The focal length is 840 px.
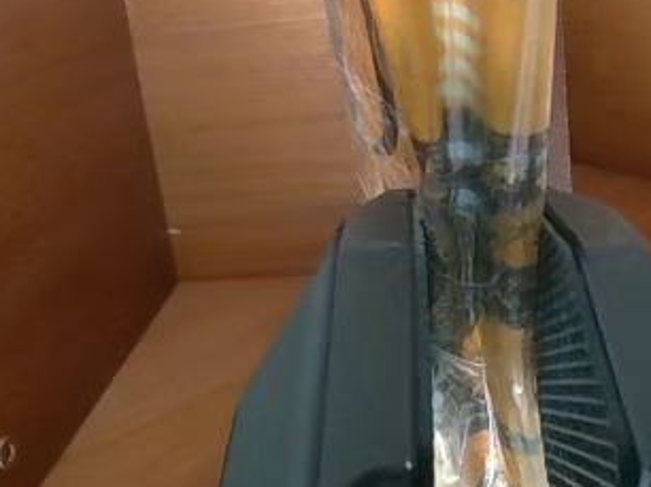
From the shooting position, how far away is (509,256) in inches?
3.28

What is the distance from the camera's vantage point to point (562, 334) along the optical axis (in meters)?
0.079

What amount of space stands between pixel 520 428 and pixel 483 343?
12 mm

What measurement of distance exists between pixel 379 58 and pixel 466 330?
0.029m

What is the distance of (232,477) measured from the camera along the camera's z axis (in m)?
0.064

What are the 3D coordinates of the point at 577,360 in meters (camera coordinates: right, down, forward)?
(0.022, 0.010, 0.074)

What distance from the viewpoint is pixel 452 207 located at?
0.262ft

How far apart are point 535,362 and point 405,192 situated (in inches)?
0.92

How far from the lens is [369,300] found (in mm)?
72

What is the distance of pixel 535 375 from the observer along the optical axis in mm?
90

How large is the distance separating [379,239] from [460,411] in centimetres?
2.4

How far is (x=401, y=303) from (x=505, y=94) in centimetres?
2.1

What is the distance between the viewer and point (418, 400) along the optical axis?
64 millimetres

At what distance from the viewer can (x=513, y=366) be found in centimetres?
8.9

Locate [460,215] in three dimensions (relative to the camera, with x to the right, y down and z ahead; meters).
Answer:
(0.013, -0.003, 0.080)

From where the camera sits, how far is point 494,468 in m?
0.096

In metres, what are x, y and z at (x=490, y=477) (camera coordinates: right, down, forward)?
(0.018, 0.026, 0.096)
